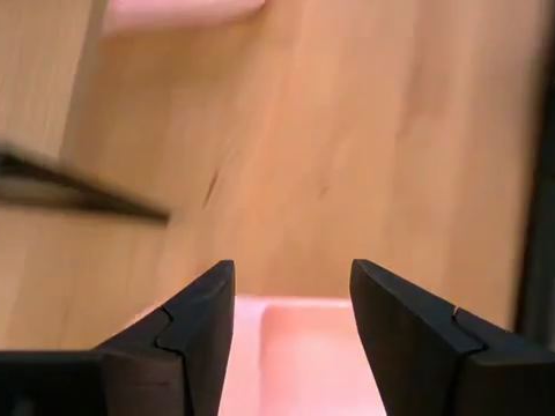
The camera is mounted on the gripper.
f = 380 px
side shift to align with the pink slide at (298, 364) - 25 millimeters right
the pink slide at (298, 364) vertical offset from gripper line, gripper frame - 141 millimeters down
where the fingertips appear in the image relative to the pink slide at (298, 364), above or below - above
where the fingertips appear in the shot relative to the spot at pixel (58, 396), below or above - above
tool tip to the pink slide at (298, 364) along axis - 121 millimeters
